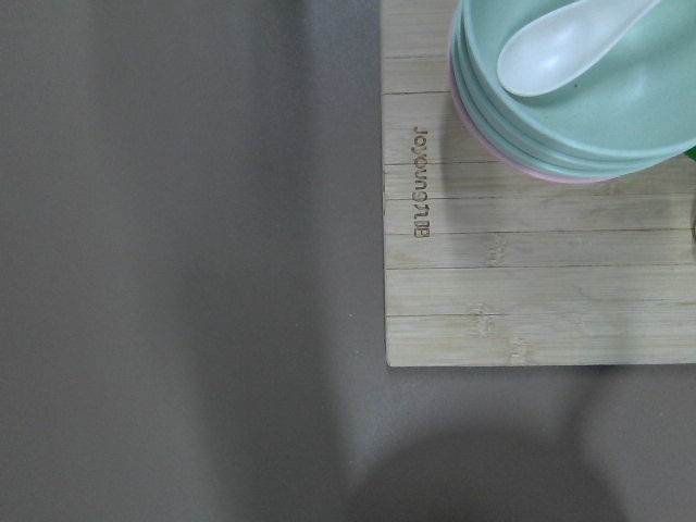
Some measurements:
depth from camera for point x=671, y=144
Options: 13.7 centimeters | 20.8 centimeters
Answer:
20.8 centimeters
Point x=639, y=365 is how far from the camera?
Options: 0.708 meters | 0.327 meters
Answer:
0.327 meters
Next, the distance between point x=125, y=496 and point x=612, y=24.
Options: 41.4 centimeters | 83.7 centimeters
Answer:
41.4 centimeters
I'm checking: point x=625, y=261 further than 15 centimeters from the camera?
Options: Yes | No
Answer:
Yes
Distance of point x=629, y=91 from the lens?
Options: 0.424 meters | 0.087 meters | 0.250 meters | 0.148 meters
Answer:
0.250 meters
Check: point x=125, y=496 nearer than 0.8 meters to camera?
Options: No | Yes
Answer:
Yes
